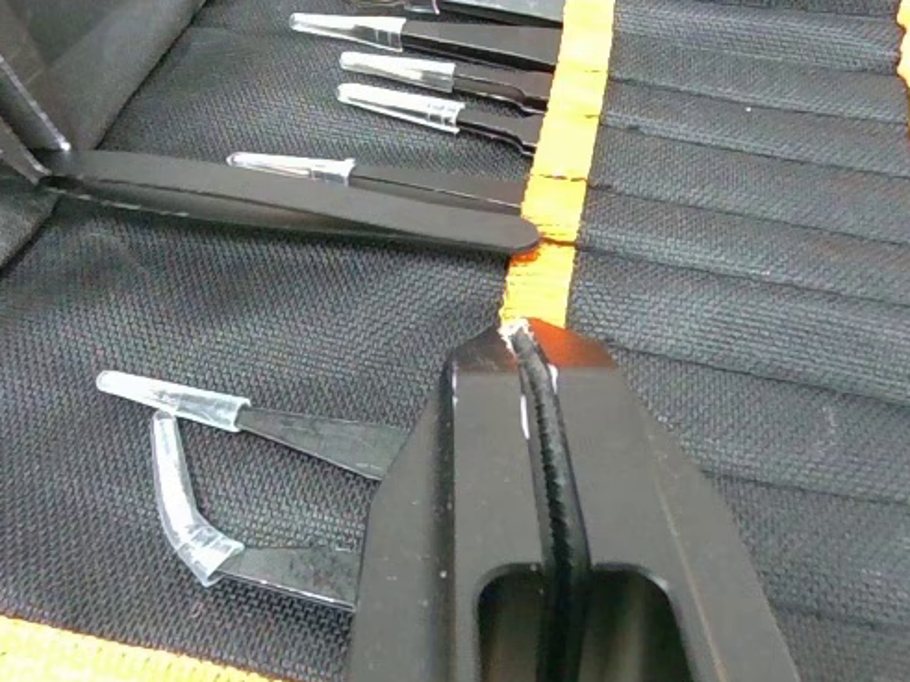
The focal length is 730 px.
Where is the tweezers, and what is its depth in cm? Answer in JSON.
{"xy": [508, 47], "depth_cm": 14.2}
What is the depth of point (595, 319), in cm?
10.7
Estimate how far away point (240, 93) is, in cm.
14.1
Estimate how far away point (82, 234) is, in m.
0.120
